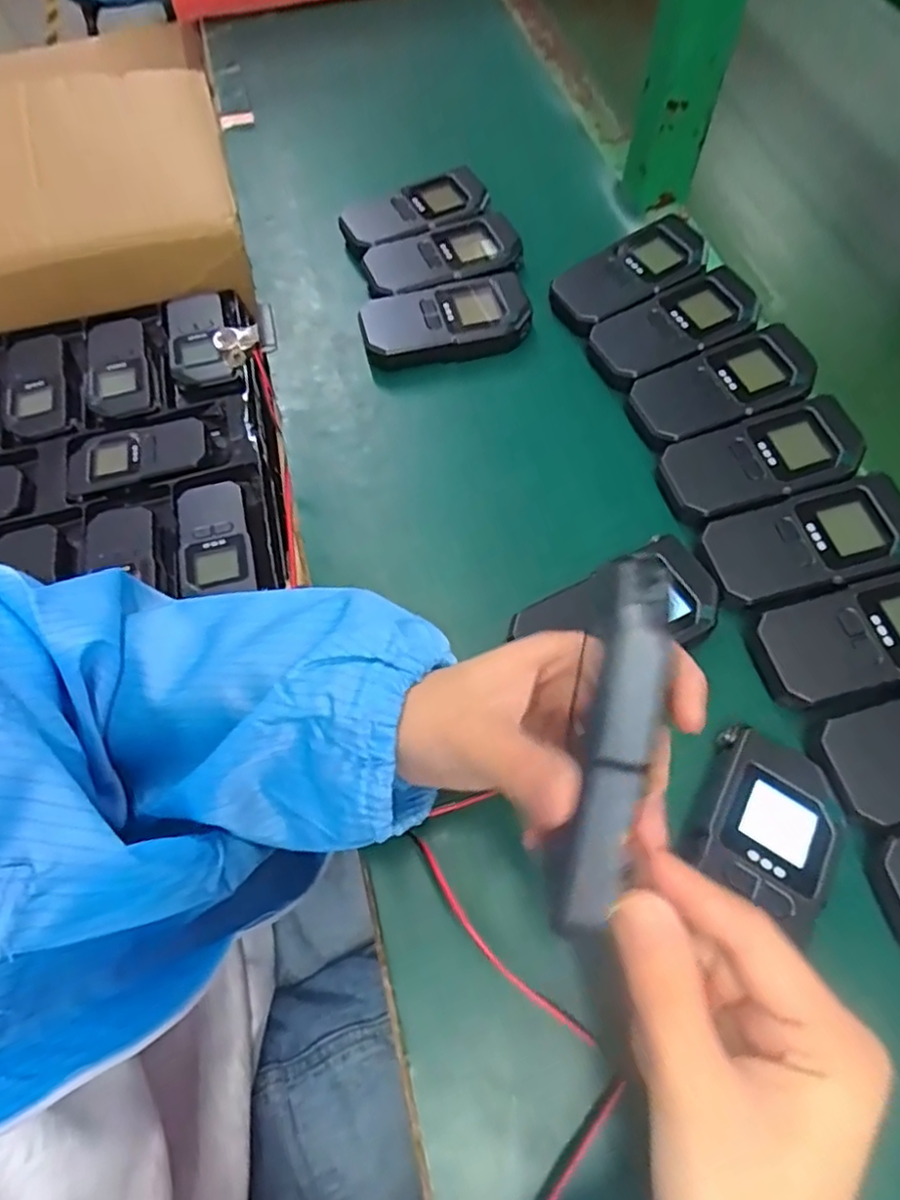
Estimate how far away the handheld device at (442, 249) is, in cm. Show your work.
Opposite edges: (366, 279), (518, 234)
Real size ~ 11.8 cm
Size in pixels = sqrt((518 - 366)**2 + (279 - 234)**2) = 159 px
Focal length ~ 640 px
Distance = focal length * real size / size in pixels = 640 * 11.8 / 159 = 47.5 cm
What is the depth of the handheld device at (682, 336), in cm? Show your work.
Opposite edges: (594, 367), (751, 289)
Real size ~ 12.0 cm
Size in pixels = sqrt((751 - 594)**2 + (367 - 289)**2) = 175 px
Distance = focal length * real size / size in pixels = 640 * 12.0 / 175 = 43.9 cm
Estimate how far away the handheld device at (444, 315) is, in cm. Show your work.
Opposite edges: (363, 342), (531, 307)
Real size ~ 12.0 cm
Size in pixels = sqrt((531 - 363)**2 + (342 - 307)**2) = 172 px
Distance = focal length * real size / size in pixels = 640 * 12.0 / 172 = 44.7 cm
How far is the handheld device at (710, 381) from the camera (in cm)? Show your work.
Opposite edges: (631, 421), (810, 353)
Real size ~ 12.4 cm
Size in pixels = sqrt((810 - 631)**2 + (421 - 353)**2) = 191 px
Distance = focal length * real size / size in pixels = 640 * 12.4 / 191 = 41.5 cm
